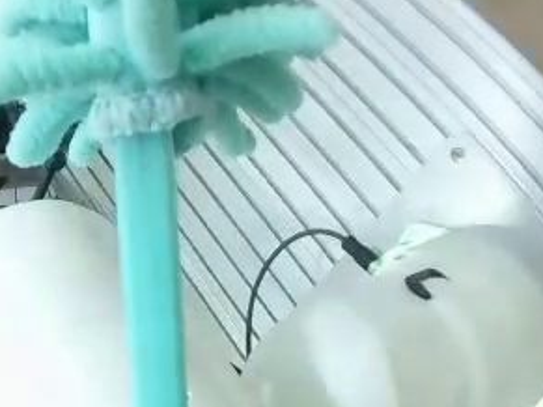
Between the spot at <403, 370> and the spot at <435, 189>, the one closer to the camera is the spot at <403, 370>.
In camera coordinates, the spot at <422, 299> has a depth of 331 mm.
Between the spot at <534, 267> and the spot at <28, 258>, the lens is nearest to the spot at <28, 258>.
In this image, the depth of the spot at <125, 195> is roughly 107 mm.
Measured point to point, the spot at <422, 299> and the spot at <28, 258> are 197 mm apart.
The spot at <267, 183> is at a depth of 615 mm.
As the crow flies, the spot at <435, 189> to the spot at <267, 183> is 169 mm.
